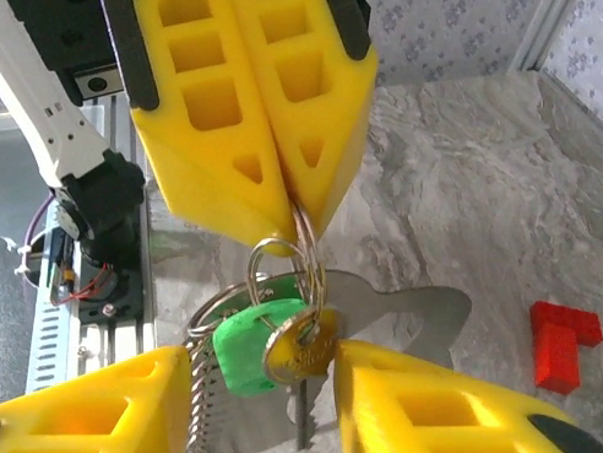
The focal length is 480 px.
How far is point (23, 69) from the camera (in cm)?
42.6
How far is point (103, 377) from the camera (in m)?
0.077
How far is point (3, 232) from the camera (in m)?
0.606
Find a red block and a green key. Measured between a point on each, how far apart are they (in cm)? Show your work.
Red block: at (557, 373), depth ≈ 46.4 cm
Green key: at (240, 338), depth ≈ 9.6 cm
Difference across the image ≈ 33.4 cm
Depth difference = 46.4 - 9.6 = 36.8 cm
Distance = √(difference across the image² + depth difference²) = √(33.4² + 36.8²) = 49.7 cm
